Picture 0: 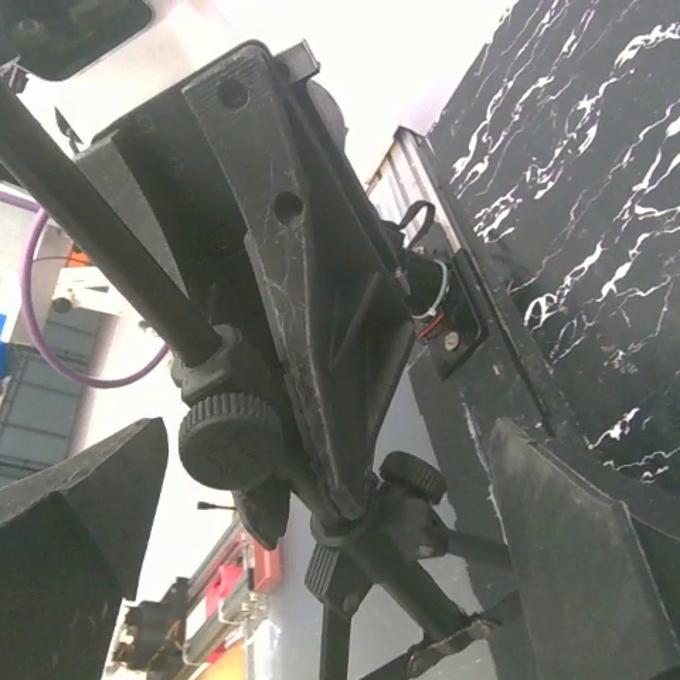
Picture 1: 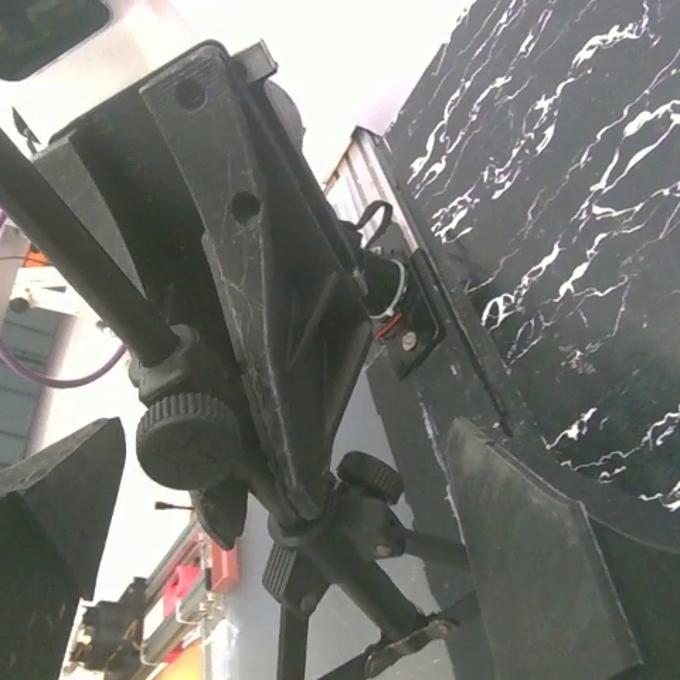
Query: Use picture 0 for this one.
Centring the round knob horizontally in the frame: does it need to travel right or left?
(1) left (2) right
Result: 2
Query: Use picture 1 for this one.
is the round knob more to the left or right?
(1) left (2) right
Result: 1
